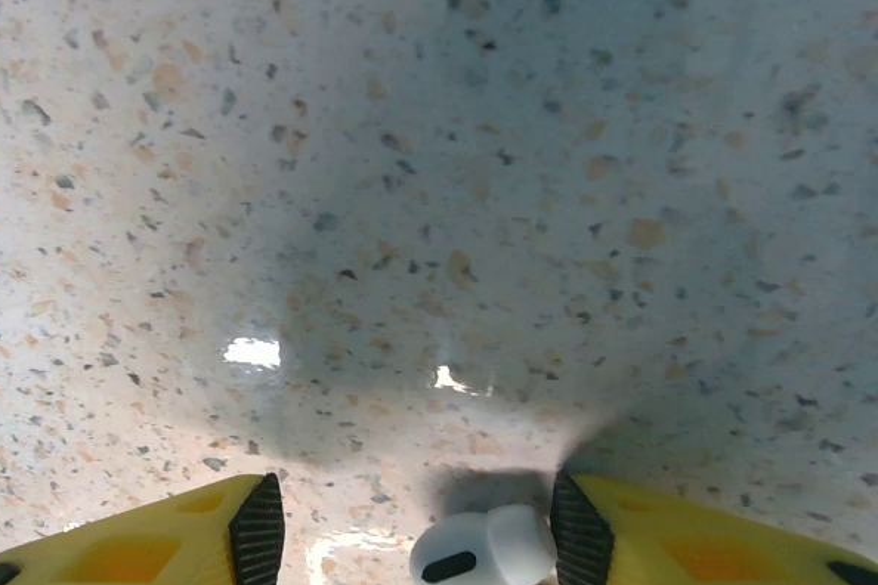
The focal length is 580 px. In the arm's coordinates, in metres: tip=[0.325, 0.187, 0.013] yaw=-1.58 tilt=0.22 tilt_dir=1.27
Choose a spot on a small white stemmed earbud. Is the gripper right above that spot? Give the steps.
Small white stemmed earbud: pixel (475, 559)
Where the gripper would land: (421, 483)
Offset right in the picture ≈ 0.011 m
Offset up in the picture ≈ -0.004 m
Picture right, in the arm's axes = (cos(yaw), sin(yaw)) = (cos(-1.58), sin(-1.58)) = (-0.009, -1.000)
Picture up, in the arm's axes = (-sin(yaw), cos(yaw)) = (1.000, -0.009)
Move = offset right × picture right + offset up × picture up = 0.011 × (-0.009, -1.000) + (-0.004) × (1.000, -0.009) = (-0.004, -0.011) m
New position = tip + move = (0.325, 0.187) + (-0.004, -0.011) = (0.321, 0.176) m
Distance to move = √((-0.004)² + (-0.011)²) = 0.012 m
Lined up (within 0.02 m)? 0.012 < 0.02, so yes
